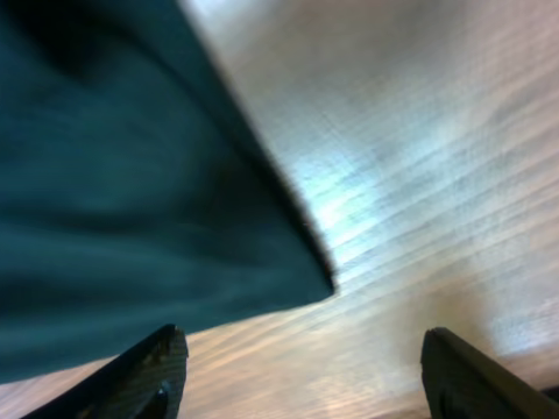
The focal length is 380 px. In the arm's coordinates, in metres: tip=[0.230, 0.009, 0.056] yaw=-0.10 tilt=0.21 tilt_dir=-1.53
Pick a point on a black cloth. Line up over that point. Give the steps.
Black cloth: at (118, 226)
Where the gripper would land: (298, 190)
Gap right in the image ≈ -0.078 m
Gap up in the image ≈ -0.018 m
Image right, in the arm's axes = (cos(yaw), sin(yaw)) = (cos(-0.10), sin(-0.10)) = (0.995, -0.100)
Image up, in the arm's axes = (-sin(yaw), cos(yaw)) = (0.100, 0.995)
Move = gap right × image right + gap up × image up = -0.078 × (0.995, -0.100) + (-0.018) × (0.100, 0.995) = (-0.079, -0.010) m
New position = tip + move = (0.230, 0.009) + (-0.079, -0.010) = (0.151, -0.001) m
Distance to move = √((-0.079)² + (-0.010)²) = 0.080 m
Lined up to begin with (within 0.02 m)? 0.080 ≥ 0.02, so no
